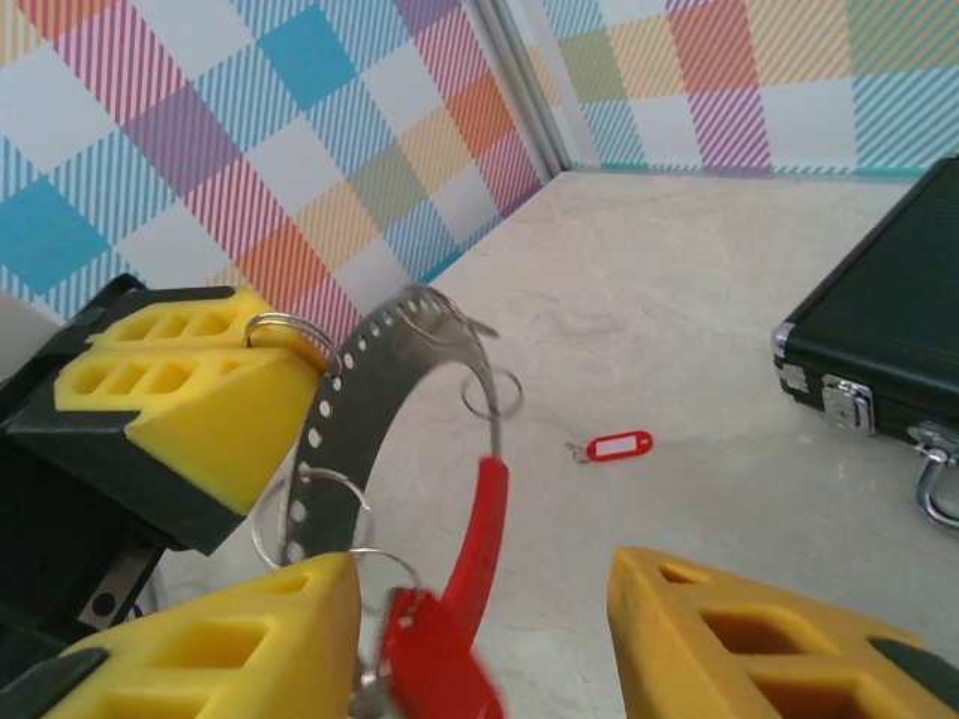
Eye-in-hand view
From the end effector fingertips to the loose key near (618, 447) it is 35.9 cm.
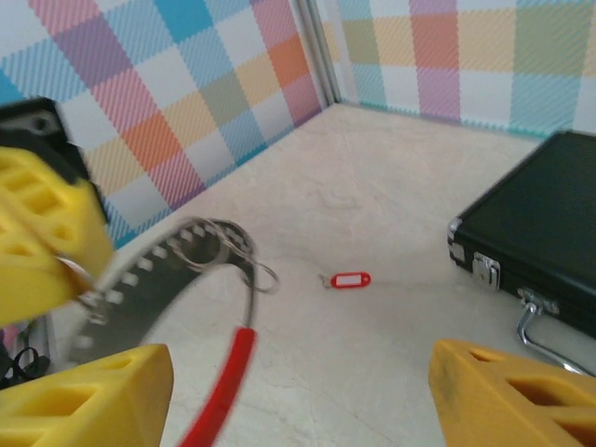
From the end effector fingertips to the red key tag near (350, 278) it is 36.1 cm.
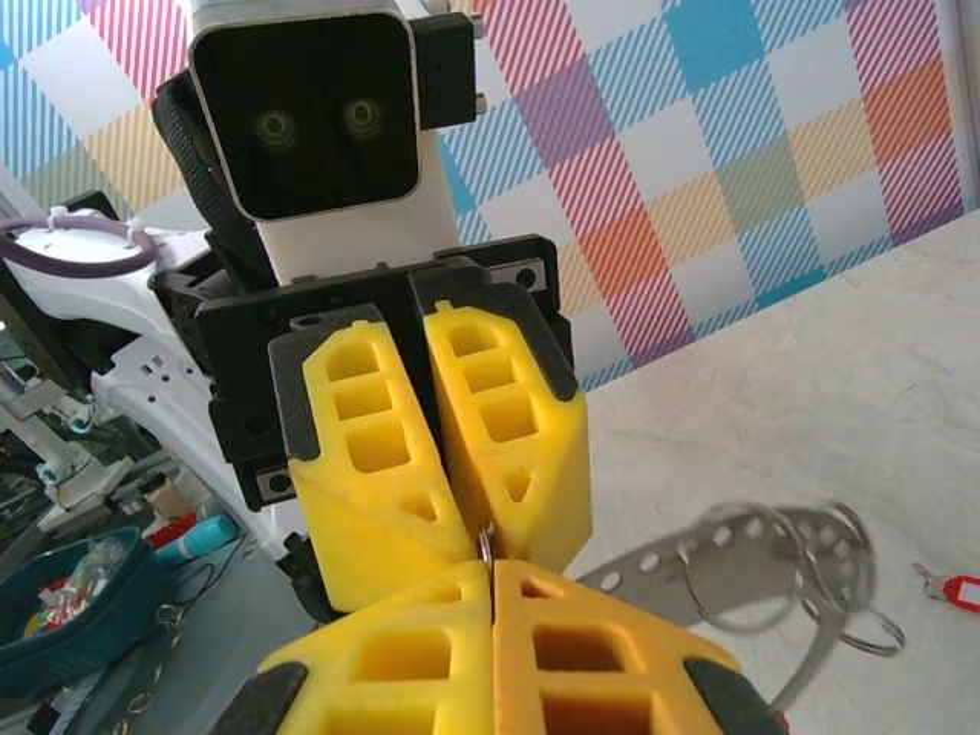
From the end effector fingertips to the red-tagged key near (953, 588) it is 39.0 cm.
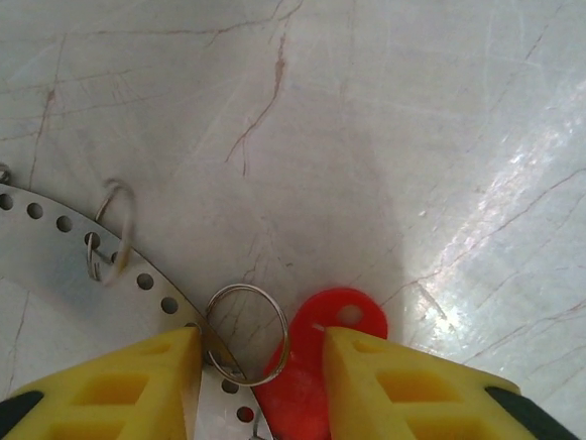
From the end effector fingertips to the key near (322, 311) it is 1.7 cm.
